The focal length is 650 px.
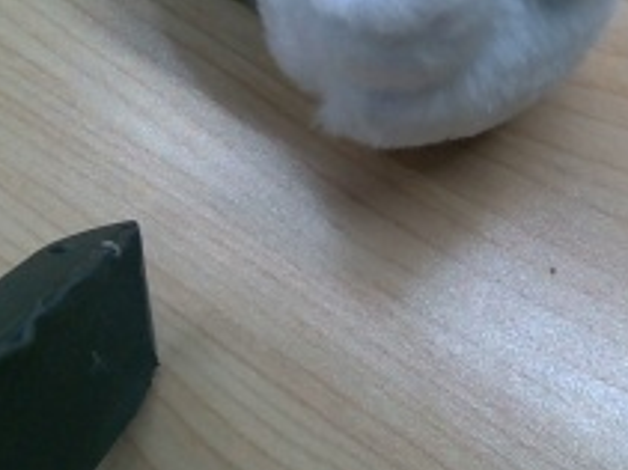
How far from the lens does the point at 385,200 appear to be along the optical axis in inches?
4.27

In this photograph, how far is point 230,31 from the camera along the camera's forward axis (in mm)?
128

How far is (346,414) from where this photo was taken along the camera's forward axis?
9.5 centimetres

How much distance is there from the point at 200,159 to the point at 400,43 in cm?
5.5

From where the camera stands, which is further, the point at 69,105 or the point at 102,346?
the point at 69,105

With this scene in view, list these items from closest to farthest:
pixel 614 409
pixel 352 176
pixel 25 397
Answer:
pixel 25 397 → pixel 614 409 → pixel 352 176

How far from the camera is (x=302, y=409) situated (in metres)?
0.097

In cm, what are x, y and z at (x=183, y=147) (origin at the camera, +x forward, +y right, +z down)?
(11.8, -2.3, -1.6)

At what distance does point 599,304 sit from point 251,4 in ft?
0.287

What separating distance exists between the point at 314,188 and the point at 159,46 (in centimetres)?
4.5

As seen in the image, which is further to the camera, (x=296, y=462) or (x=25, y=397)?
(x=296, y=462)

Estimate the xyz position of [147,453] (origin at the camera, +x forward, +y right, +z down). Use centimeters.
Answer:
(9.8, -2.3, 3.1)

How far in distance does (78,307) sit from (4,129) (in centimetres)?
6.5

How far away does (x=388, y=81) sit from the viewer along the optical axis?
0.076 m

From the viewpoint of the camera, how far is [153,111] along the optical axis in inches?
4.82

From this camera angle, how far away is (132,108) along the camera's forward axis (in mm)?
123

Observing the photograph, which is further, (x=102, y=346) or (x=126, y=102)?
(x=126, y=102)

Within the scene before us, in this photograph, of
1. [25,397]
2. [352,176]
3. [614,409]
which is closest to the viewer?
[25,397]

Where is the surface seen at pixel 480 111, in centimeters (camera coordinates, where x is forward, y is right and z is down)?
(8.4, 2.2, -1.7)

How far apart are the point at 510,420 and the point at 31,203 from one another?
86 mm

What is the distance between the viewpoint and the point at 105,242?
82 mm

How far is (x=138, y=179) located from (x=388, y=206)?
44 millimetres

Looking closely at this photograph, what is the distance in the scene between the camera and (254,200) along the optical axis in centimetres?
11.2
